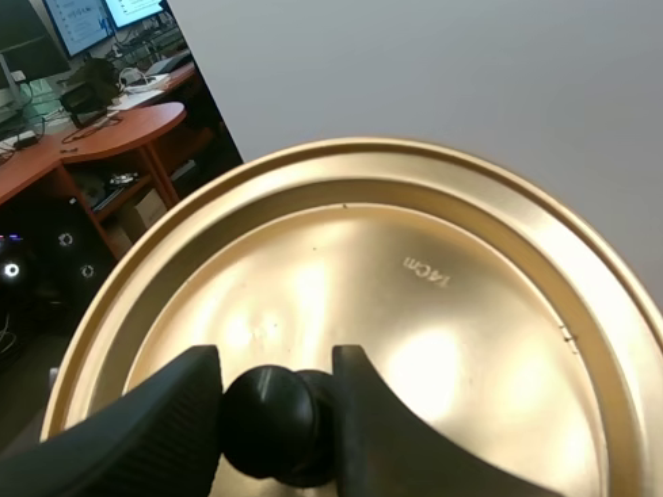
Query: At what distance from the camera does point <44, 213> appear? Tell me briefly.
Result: Point <44, 213> is at a depth of 2.14 metres.
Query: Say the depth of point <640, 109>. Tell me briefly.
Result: The image puts point <640, 109> at a depth of 0.45 metres.
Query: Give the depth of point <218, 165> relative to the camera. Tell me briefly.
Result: The image puts point <218, 165> at a depth of 3.63 metres.
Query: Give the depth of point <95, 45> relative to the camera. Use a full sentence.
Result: Seen from the camera, point <95, 45> lies at a depth of 3.06 metres.
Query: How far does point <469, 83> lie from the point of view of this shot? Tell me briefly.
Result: The z-distance from the camera to point <469, 83> is 0.49 metres.
